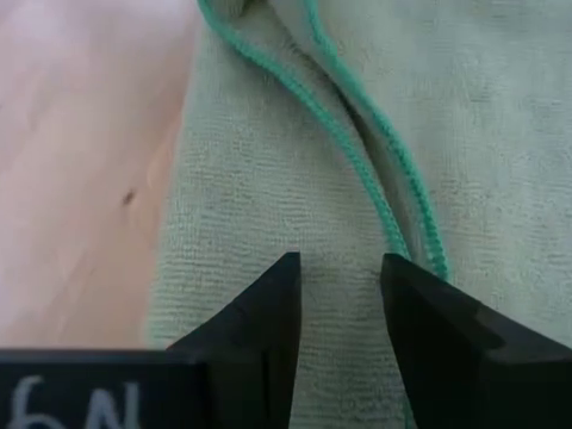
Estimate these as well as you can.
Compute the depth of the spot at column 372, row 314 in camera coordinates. The spot at column 372, row 314 sits about 11.3 cm away.
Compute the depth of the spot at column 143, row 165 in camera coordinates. The spot at column 143, row 165 sits about 14.6 cm away.
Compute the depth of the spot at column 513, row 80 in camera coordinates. The spot at column 513, row 80 sits about 14.1 cm away.
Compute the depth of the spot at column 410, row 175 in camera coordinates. The spot at column 410, row 175 sits about 12.4 cm away.
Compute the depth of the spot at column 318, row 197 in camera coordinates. The spot at column 318, row 197 sits about 12.6 cm away.
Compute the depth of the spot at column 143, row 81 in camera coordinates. The spot at column 143, row 81 sits about 16.2 cm away.
